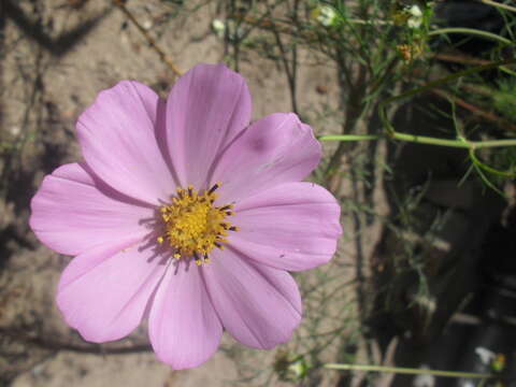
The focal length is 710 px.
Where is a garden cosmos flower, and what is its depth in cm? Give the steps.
Position in the image: (187, 217)
Edge pixels: (54, 249), (325, 189)
Size in pixels = √((325 − 54)² + (249 − 189)²) = 278 px
Physical size ≈ 6.6 cm
Distance = focal length × physical size / size in pixels = 710 × 6.6 / 278 = 16.9 cm
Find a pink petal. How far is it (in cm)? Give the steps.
Position in the image: (204, 118)
Edge pixels: (182, 185), (223, 65)
Size in pixels = √((223 − 182)² + (185 − 65)²) = 127 px
Physical size ≈ 2.9 cm
Distance = focal length × physical size / size in pixels = 710 × 2.9 / 127 = 16.2 cm
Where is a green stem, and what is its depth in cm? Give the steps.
Position in the image: (407, 370)
Edge pixels: (324, 366), (491, 376)
Size in pixels = √((491 − 324)² + (376 − 366)²) = 167 px
Physical size ≈ 5.3 cm
Distance = focal length × physical size / size in pixels = 710 × 5.3 / 167 = 22.5 cm
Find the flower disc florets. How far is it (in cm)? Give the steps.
Position in the image: (196, 224)
Edge pixels: (186, 256), (213, 185)
Size in pixels = √((213 − 186)² + (256 − 185)²) = 76 px
Physical size ≈ 1.9 cm
Distance = focal length × physical size / size in pixels = 710 × 1.9 / 76 = 17.8 cm
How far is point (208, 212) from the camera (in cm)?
17.7
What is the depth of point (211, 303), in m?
0.176
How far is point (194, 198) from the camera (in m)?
0.177
